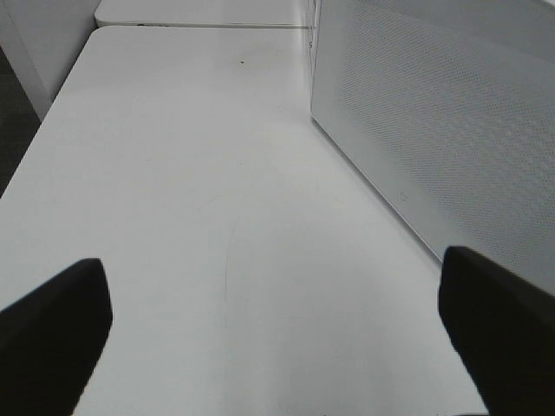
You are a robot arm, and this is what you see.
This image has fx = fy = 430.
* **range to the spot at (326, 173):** 498 millimeters
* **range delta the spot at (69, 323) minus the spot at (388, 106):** -302 millimeters
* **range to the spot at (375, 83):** 407 millimeters
